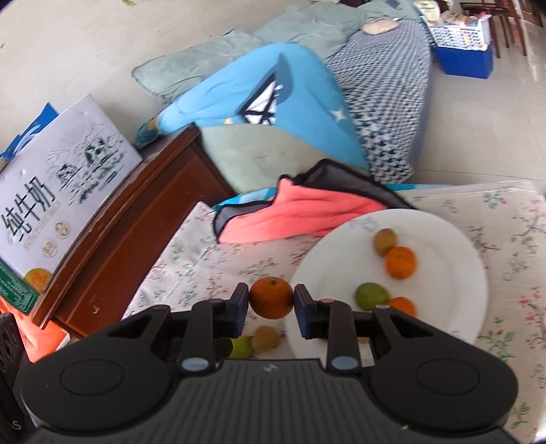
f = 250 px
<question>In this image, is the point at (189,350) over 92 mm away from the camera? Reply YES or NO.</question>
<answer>NO</answer>
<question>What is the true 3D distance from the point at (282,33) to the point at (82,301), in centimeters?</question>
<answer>119.0</answer>
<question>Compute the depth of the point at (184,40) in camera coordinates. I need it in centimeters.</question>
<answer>77.2</answer>
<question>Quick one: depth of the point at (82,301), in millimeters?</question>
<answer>345</answer>
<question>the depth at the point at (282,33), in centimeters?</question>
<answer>88.0</answer>
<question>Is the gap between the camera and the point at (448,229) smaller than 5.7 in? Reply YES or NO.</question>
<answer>NO</answer>
